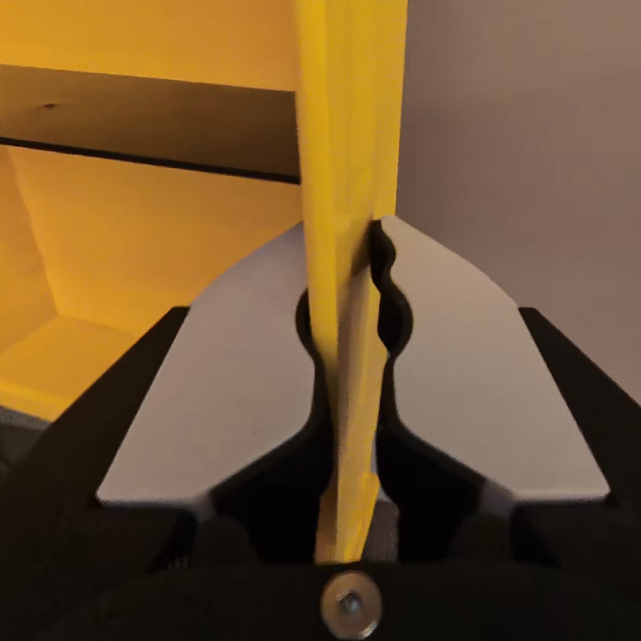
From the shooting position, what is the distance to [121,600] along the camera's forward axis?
5.7 cm

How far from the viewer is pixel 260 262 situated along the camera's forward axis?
0.109 m

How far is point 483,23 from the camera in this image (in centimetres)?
19.1

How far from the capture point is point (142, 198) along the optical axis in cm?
20.4

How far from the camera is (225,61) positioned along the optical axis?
0.165 metres

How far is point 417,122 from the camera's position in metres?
0.224

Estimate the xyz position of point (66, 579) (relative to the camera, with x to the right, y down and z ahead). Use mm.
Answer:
(-27, 27, 63)

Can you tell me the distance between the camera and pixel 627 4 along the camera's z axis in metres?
0.171

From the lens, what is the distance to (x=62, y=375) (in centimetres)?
23.7

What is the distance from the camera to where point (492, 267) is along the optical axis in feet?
0.836
